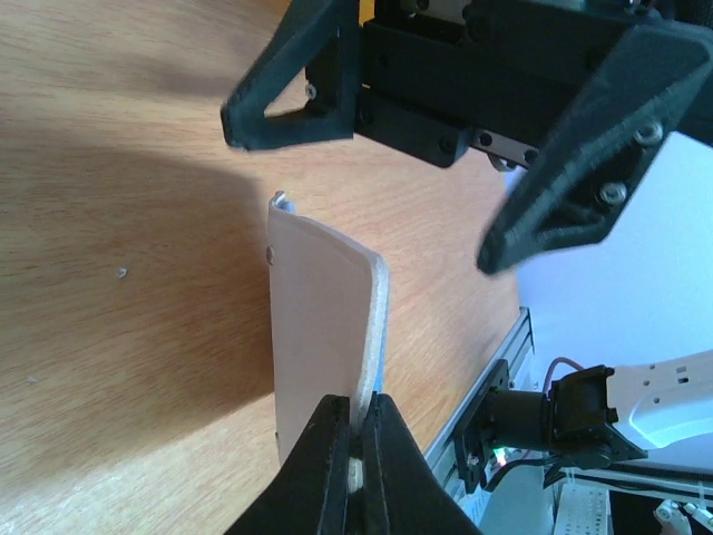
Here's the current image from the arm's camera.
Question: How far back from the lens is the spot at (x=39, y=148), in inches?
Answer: Its depth is about 5.5in.

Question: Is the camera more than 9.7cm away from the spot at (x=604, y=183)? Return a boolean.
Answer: True

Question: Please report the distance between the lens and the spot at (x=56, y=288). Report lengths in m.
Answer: I'd say 0.141m.

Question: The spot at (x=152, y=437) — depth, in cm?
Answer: The spot at (x=152, y=437) sits about 16.5cm away.

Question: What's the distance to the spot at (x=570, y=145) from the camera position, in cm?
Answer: It's about 10.3cm away.

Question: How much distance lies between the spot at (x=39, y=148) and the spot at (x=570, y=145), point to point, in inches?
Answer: Around 6.2in.

